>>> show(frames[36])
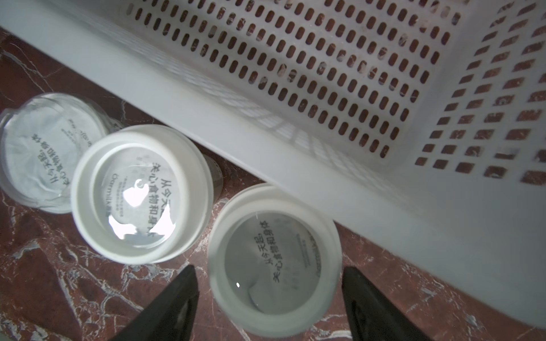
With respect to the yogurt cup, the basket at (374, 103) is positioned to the right in the frame.
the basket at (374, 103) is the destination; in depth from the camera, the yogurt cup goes farther
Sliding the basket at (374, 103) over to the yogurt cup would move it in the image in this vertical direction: down.
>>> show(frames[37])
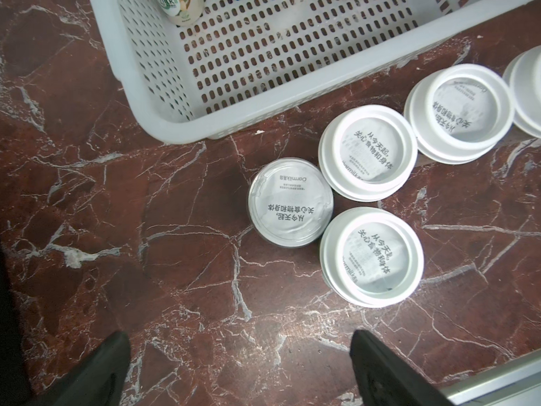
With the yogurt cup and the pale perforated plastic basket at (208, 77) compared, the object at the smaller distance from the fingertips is the yogurt cup.
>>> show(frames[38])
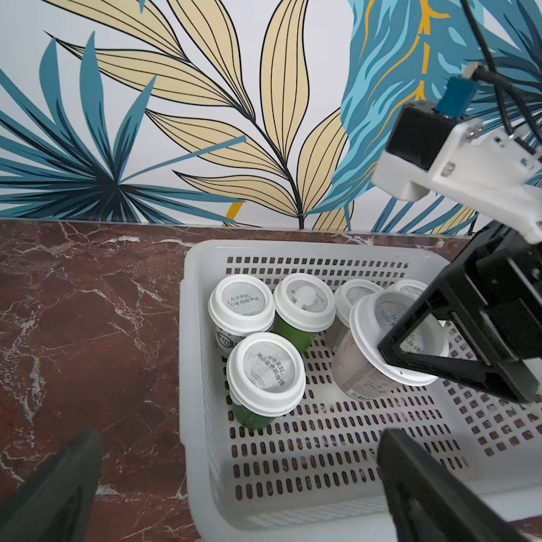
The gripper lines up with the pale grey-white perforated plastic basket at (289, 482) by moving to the right.
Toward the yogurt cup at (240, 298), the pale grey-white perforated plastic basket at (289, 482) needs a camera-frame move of 4.5 cm to the left, 15.8 cm up and 4.4 cm forward.
